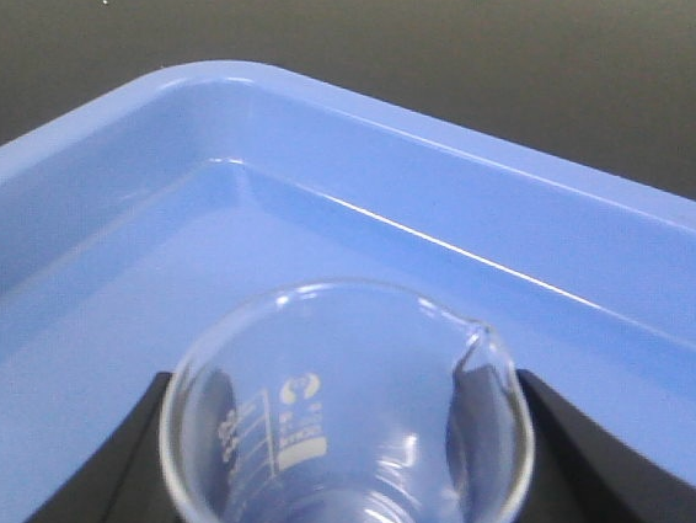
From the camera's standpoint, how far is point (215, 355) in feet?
0.344

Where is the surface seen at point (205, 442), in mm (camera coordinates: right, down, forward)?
(-22, 28, 95)

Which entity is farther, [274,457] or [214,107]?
[214,107]

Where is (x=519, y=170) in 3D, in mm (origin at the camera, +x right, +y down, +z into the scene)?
(49, -26, 176)

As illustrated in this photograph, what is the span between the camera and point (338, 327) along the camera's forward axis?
0.373ft

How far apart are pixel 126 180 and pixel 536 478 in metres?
0.162

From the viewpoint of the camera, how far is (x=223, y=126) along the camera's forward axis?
0.215 metres

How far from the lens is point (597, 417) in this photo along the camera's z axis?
0.159 metres

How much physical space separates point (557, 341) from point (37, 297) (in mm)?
150

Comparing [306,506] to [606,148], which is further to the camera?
[606,148]

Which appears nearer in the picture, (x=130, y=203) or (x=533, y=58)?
(x=130, y=203)

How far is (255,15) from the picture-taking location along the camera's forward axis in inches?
12.99

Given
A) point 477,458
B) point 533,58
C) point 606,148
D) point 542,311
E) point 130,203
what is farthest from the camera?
point 533,58

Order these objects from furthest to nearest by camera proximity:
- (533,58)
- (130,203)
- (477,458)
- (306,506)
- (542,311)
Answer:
(533,58), (130,203), (542,311), (306,506), (477,458)

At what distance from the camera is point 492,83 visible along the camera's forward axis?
0.949ft

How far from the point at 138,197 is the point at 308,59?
0.416ft

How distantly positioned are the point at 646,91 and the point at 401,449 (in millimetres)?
250

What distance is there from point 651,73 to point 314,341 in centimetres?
27.5

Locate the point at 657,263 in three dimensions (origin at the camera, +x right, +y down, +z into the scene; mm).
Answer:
(82, 1, 163)

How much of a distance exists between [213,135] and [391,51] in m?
0.129

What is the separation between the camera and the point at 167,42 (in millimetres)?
300

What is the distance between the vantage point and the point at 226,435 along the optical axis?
103mm

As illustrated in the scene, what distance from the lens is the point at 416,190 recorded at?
190mm
